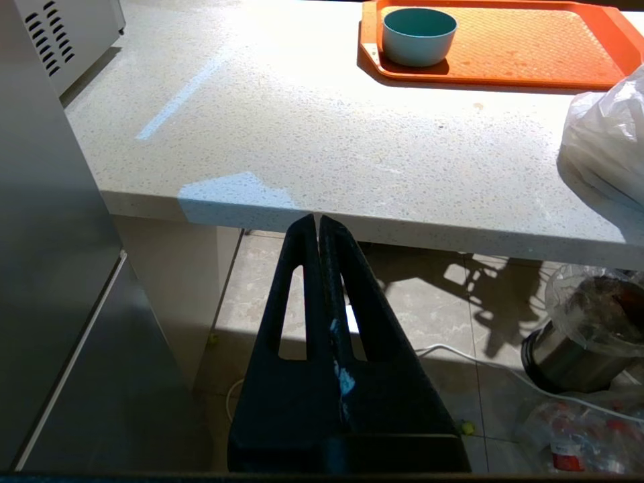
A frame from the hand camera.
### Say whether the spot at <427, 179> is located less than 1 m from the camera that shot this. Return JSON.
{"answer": true}

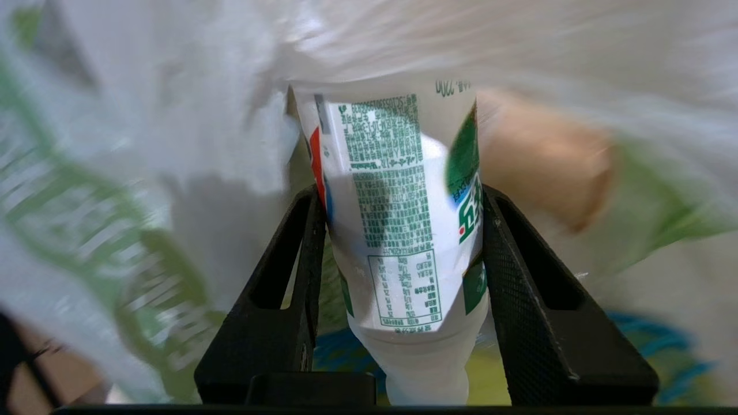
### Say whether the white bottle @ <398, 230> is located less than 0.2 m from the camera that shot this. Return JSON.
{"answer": true}

